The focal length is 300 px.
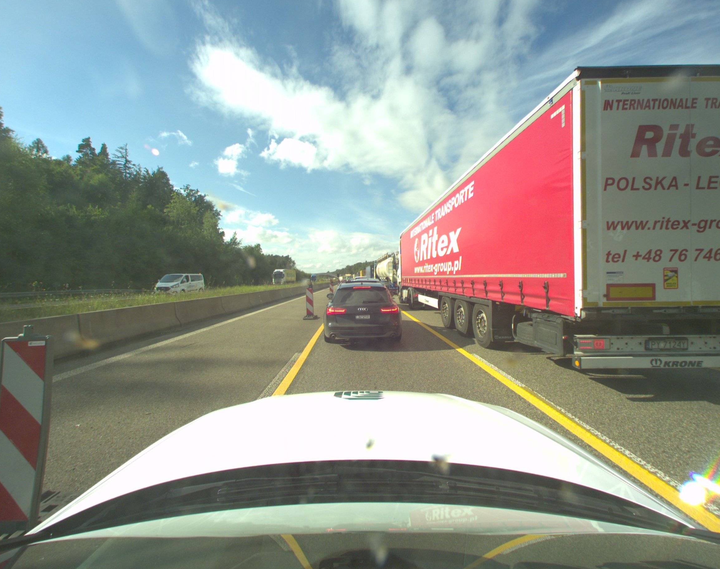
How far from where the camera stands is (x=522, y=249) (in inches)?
189

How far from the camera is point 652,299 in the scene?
11.5 ft

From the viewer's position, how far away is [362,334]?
6.49 meters

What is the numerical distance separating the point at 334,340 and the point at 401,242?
36.6ft

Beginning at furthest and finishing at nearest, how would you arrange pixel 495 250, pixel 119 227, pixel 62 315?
pixel 119 227 > pixel 62 315 > pixel 495 250

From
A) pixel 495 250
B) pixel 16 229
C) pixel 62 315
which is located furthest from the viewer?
pixel 16 229

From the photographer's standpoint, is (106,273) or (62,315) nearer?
(62,315)

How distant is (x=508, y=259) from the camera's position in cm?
522

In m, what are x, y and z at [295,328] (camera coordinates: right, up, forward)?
(-2.04, -1.36, 9.52)

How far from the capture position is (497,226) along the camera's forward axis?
558 centimetres

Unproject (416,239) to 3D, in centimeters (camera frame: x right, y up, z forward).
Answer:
(239, 188, 1278)

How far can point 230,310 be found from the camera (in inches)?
556

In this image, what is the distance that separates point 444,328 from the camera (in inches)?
363

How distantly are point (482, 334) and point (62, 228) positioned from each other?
3878 cm

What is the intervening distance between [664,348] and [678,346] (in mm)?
191

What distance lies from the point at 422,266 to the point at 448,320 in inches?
122

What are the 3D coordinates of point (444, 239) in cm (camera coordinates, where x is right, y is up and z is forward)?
(245, 129, 874)

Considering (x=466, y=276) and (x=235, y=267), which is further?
(x=235, y=267)

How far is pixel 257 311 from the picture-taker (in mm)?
14686

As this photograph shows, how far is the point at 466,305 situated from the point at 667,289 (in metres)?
4.16

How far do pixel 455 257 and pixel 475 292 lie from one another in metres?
1.57

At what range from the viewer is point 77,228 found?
106 ft

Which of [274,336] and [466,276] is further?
[274,336]
